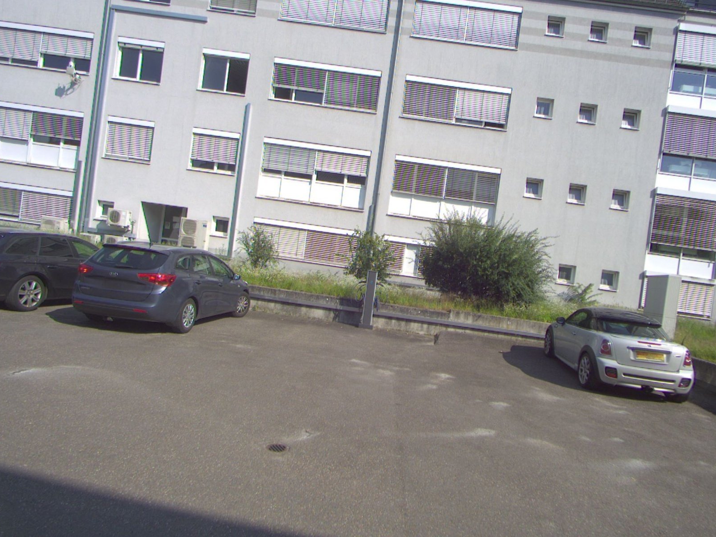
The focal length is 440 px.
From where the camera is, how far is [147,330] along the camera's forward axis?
7.90 meters

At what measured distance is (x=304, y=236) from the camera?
58.1 feet

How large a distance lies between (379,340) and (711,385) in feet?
21.2

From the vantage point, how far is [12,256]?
8.02 meters

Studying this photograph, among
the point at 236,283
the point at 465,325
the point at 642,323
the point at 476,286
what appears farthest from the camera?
the point at 476,286

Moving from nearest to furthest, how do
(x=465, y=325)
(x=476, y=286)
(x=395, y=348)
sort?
(x=395, y=348), (x=465, y=325), (x=476, y=286)

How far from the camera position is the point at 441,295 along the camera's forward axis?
15234 mm

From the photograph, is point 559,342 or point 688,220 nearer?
point 559,342

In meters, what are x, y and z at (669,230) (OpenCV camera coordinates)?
(14.61, -1.70, 19.92)

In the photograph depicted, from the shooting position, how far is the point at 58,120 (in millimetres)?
19201

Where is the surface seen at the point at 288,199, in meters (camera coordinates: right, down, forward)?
(-2.73, -2.61, 17.81)

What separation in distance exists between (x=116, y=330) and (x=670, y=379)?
9171 millimetres

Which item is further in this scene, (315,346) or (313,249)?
(313,249)

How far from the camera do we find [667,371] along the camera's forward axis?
6.89 metres

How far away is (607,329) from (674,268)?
12.3m

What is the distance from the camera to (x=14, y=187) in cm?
1861

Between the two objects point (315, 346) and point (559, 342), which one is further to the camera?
point (559, 342)

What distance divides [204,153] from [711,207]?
20008mm

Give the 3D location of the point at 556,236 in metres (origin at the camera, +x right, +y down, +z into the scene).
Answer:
(7.74, -1.22, 16.85)

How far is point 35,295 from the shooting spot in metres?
8.44

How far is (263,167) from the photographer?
1786cm

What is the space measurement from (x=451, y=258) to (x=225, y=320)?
648 centimetres

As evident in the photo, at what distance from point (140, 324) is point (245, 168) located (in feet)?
37.1
